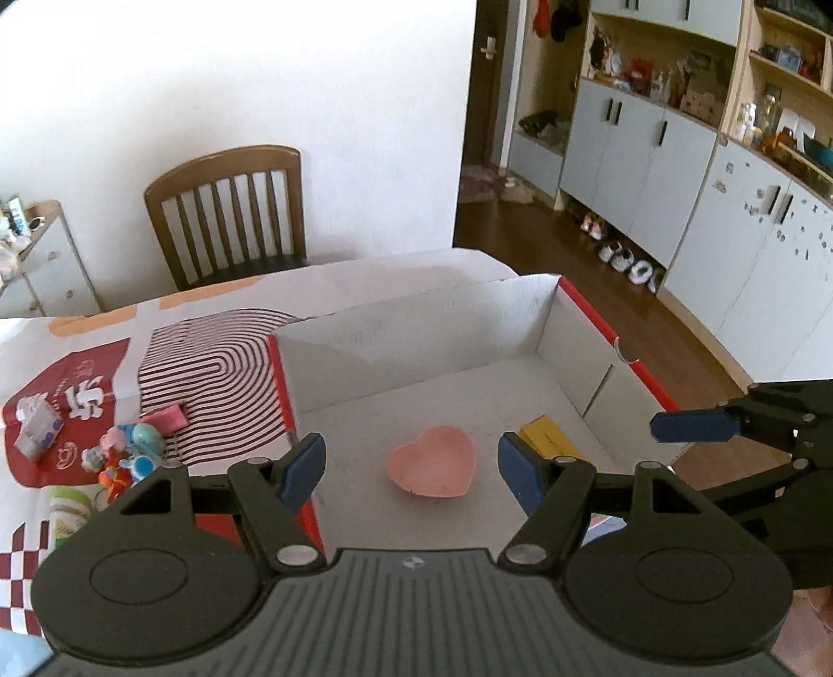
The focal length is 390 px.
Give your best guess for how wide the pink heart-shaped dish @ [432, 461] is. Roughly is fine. Around 7 cm.
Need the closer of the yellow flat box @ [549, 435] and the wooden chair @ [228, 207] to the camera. The yellow flat box.
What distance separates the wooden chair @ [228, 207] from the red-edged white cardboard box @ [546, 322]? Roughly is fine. Around 96 cm.
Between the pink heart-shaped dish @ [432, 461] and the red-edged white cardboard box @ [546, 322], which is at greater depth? The red-edged white cardboard box.
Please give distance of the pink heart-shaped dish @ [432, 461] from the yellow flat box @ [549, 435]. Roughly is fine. Around 10 cm.
